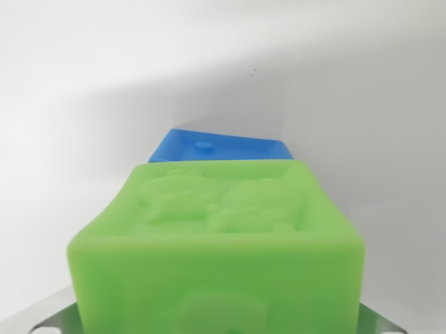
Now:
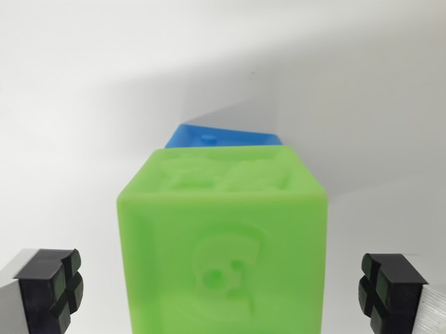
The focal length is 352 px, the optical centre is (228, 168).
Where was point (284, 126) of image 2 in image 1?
[291, 131]
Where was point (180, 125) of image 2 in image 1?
[171, 130]
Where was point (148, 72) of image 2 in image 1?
[132, 68]
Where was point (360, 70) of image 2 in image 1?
[381, 66]
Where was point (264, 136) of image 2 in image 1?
[269, 142]
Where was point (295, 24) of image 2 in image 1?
[305, 12]
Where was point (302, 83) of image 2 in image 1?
[312, 81]
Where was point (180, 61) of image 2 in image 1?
[170, 56]
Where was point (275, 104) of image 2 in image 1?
[281, 106]
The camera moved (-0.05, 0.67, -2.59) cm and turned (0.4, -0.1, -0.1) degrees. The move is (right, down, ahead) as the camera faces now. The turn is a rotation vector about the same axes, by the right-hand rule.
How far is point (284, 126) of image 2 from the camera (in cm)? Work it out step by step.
In image 1: (291, 131)
Lens distortion: small
With the camera's turn undone = (291, 131) rotated by (-0.4, 0.1, 0.1) degrees = (292, 134)
Shift in x = 292 - 284 = 8 px, too small to triangulate
Depth by eye ≈ 18.8 cm
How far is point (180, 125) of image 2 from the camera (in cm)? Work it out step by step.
In image 1: (171, 130)
Lens distortion: small
With the camera's turn undone = (171, 130) rotated by (-0.4, 0.1, 0.1) degrees = (172, 132)
Shift in x = 172 - 180 = -8 px, too small to triangulate
Depth by eye ≈ 18.6 cm
